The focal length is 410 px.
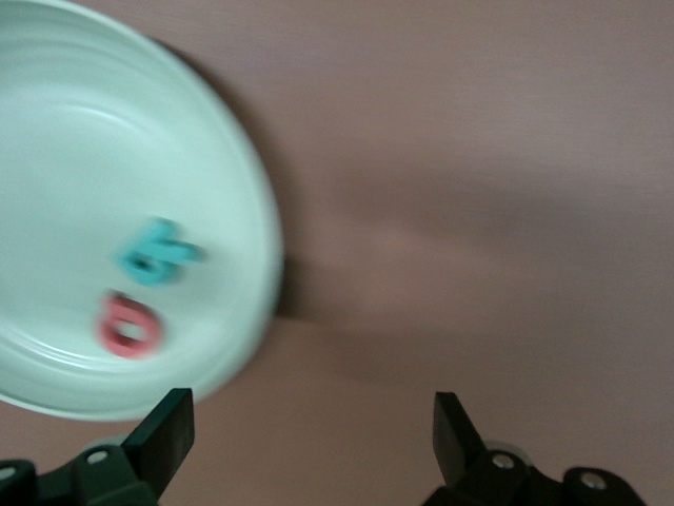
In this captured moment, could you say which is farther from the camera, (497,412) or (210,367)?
(497,412)

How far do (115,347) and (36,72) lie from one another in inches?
5.42

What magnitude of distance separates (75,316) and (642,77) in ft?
1.010

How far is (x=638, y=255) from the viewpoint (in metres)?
0.216

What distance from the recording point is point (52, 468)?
260 millimetres

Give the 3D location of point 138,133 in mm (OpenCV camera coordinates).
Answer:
(-94, -58, 190)

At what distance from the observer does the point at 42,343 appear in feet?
0.734

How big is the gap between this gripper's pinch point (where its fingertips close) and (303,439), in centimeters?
10.5

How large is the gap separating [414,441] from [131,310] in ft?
0.606

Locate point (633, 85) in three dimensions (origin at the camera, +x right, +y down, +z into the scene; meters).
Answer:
(0.136, -0.080, 0.188)

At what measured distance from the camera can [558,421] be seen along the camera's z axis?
252mm

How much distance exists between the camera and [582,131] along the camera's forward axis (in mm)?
195

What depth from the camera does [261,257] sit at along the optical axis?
7.65 inches

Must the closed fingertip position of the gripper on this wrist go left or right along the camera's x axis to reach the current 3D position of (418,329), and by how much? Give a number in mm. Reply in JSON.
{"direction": "right", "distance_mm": 54}

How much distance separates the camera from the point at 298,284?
0.719 ft

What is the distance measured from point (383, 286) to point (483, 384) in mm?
89

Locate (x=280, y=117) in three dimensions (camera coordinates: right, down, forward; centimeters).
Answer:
(-2.8, -6.6, 19.1)

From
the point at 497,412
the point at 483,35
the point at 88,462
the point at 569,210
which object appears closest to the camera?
the point at 88,462

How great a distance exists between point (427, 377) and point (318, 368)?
6.4 cm

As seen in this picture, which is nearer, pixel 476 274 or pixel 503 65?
pixel 503 65

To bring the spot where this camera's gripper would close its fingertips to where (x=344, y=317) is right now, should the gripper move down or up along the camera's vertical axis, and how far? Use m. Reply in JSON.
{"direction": "up", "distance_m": 0.029}

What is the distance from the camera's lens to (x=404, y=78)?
186mm

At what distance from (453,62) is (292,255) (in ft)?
0.393

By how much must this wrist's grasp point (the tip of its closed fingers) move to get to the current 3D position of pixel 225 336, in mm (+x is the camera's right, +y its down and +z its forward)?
(-49, -21, 48)

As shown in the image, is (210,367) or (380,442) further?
(380,442)

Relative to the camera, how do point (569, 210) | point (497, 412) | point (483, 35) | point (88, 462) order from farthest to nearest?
point (497, 412) > point (569, 210) > point (483, 35) > point (88, 462)

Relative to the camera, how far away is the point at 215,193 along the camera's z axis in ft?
0.650
